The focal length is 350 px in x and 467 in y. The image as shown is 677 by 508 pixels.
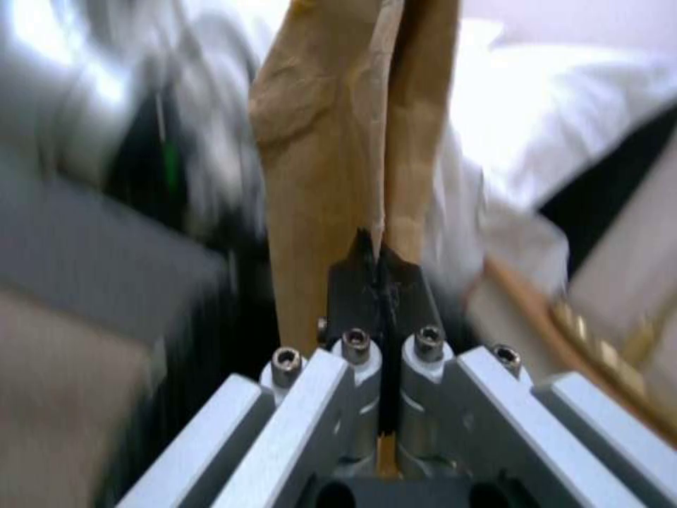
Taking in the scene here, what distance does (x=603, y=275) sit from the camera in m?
0.734

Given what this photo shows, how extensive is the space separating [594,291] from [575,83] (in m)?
0.352

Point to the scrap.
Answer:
[332, 140]

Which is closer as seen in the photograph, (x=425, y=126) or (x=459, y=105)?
(x=425, y=126)

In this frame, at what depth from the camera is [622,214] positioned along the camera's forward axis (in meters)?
0.728

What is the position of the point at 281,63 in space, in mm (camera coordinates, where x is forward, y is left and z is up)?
(151, 25, 64)

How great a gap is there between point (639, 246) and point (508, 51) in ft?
1.453

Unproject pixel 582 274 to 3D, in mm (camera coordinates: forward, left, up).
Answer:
(778, -560, -34)

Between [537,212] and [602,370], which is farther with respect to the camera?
[537,212]

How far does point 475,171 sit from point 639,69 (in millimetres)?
410

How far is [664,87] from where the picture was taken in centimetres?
73.2

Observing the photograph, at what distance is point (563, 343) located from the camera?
44.8cm

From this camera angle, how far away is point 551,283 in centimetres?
80.5

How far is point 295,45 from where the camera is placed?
14.8 cm

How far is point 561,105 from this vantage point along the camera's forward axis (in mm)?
763

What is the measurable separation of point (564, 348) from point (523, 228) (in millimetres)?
378

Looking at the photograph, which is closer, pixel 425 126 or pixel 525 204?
pixel 425 126

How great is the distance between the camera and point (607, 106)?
0.758 meters
